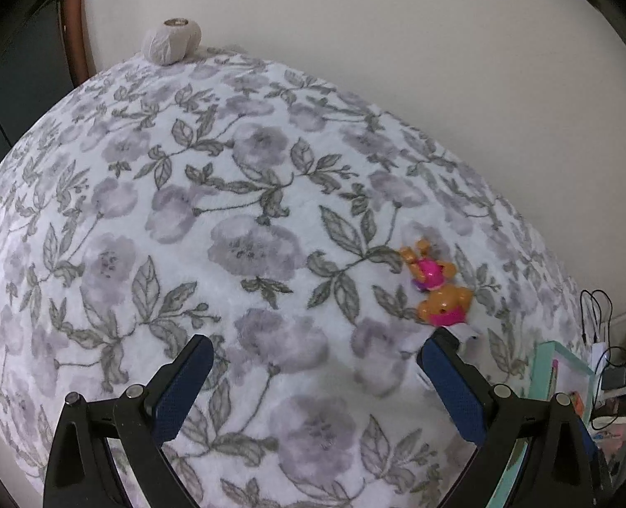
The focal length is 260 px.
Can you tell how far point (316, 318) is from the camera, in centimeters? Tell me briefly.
Approximately 18.3 centimetres.
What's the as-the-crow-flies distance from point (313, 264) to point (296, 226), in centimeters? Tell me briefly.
Roughly 3.7 centimetres.
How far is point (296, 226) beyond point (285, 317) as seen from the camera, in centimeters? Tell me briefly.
Roughly 3.4 centimetres farther from the camera.
